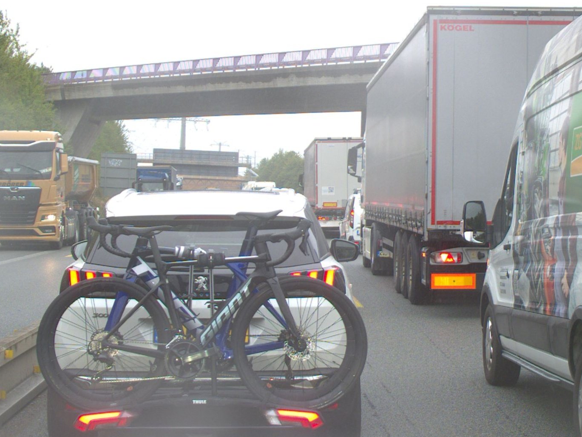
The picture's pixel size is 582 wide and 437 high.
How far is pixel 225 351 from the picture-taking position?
7.24m

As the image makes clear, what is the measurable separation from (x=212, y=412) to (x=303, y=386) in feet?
1.65

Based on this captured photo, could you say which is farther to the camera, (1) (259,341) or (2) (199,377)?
(1) (259,341)

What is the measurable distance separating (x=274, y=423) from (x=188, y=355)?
0.54m

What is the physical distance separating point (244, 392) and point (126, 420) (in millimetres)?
593

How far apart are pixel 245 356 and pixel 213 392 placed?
9.3 inches

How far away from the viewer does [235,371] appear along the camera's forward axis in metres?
7.24

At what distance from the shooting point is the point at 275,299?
7.21m

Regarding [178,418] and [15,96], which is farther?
[15,96]

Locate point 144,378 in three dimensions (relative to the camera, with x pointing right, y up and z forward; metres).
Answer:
(-0.78, -0.84, 7.77)

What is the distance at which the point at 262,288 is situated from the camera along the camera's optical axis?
729cm

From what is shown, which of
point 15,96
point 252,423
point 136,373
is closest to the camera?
point 252,423

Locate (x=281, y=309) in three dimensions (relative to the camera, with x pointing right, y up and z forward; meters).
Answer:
(-0.05, -0.47, 7.53)

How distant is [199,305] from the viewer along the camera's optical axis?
7.45 m

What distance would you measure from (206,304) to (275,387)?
1.87 feet

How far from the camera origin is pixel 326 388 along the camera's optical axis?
23.4 ft

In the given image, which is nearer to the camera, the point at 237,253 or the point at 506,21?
the point at 237,253

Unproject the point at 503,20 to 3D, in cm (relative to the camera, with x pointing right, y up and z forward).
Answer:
(267, 248, 1831)

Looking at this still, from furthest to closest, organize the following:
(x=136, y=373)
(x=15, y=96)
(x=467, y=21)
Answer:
(x=15, y=96), (x=467, y=21), (x=136, y=373)

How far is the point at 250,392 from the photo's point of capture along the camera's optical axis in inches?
299

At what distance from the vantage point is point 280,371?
7.66 metres

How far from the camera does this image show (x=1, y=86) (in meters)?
68.3

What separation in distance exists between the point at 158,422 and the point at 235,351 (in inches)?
20.5
